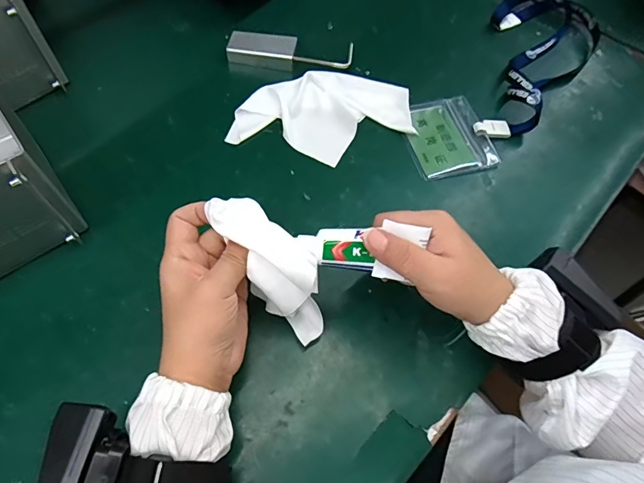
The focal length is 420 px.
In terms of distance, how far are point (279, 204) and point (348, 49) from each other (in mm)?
214

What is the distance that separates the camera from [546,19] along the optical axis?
53.8cm

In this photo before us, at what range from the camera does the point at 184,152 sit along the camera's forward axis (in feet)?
1.356

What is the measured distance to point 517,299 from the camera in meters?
0.293

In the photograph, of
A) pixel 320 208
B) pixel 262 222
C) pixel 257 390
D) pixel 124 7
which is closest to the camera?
pixel 262 222

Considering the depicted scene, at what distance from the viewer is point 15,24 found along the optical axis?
382mm

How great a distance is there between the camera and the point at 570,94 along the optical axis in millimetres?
494

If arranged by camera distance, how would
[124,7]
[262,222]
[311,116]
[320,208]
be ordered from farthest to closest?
1. [124,7]
2. [311,116]
3. [320,208]
4. [262,222]

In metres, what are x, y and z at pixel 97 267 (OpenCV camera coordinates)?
(-0.194, 0.022, 0.352)

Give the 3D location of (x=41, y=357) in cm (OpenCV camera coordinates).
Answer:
(-21.9, 9.0, 31.7)

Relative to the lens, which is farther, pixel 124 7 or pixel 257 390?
pixel 124 7

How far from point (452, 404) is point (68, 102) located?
0.479m

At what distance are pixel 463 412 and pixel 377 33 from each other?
477mm

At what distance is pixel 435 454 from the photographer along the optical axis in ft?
1.557

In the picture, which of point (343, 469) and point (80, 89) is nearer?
point (343, 469)

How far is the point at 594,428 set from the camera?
11.55 inches

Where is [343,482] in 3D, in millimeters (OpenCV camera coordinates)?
(14, 168, 294)

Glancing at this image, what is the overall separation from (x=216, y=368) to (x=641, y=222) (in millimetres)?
1174

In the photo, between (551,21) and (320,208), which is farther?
(551,21)

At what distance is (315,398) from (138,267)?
7.31 inches

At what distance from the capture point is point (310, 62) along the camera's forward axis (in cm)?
47.3

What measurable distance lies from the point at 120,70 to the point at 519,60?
0.467 m

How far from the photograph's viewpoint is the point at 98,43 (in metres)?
0.483
